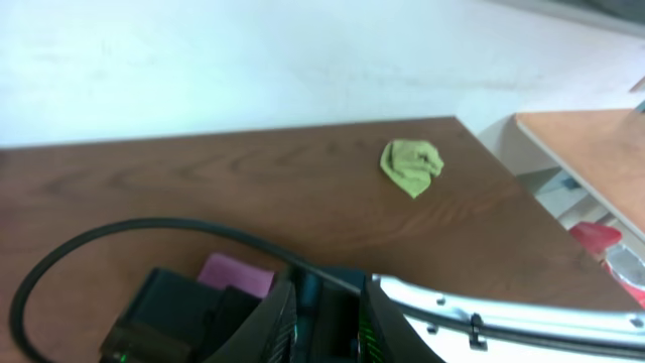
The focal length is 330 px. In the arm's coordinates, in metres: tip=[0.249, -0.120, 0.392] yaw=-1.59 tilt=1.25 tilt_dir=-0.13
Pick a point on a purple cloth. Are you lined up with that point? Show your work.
Purple cloth: at (225, 272)
Spot straight below the gripper: below the image
Error right in the image ~ -0.031 m
Error up in the image ~ 0.202 m
Image right, in the arm's axes = (cos(yaw), sin(yaw)) = (cos(-1.59), sin(-1.59)) = (-0.019, -1.000)
Image up, in the arm's axes = (-sin(yaw), cos(yaw)) = (1.000, -0.019)
Move = error right * image right + error up * image up = -0.031 * (-0.019, -1.000) + 0.202 * (1.000, -0.019) = (0.203, 0.027) m
Target = tip + move = (0.249, -0.120) + (0.203, 0.027) = (0.452, -0.093) m
Length of the move = sqrt(0.203**2 + 0.027**2) = 0.205 m
Lined up (within 0.02 m)? 0.205 >= 0.02, so no
